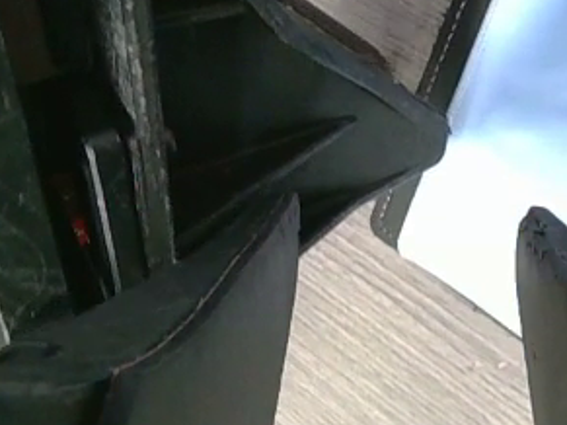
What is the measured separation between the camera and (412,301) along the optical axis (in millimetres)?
222

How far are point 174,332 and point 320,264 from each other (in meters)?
0.157

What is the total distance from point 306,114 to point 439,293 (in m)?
0.089

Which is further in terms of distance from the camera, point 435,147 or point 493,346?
point 493,346

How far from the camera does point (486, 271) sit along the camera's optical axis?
19.5 centimetres

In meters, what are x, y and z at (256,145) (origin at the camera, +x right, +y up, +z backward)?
(-0.005, 0.013, -0.146)

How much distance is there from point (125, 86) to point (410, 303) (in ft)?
0.439

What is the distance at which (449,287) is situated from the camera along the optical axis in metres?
0.213

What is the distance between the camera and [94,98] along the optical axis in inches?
4.65

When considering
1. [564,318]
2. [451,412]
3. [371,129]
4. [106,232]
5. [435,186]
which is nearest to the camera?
[564,318]

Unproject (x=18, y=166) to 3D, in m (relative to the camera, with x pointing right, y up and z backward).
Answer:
(-0.035, 0.006, -0.109)

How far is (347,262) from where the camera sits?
0.234m

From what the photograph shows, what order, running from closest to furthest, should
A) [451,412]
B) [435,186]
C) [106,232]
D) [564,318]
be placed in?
[564,318], [106,232], [435,186], [451,412]

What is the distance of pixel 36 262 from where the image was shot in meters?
0.120

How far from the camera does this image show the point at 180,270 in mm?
109

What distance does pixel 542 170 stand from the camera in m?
0.173

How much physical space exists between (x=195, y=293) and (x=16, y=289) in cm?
3.6

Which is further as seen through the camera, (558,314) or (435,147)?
(435,147)

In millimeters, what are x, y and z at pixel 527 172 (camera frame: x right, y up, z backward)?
(58, 9, -176)

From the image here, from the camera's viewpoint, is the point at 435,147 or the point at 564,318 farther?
the point at 435,147

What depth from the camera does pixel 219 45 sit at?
127mm

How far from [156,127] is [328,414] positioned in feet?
0.552
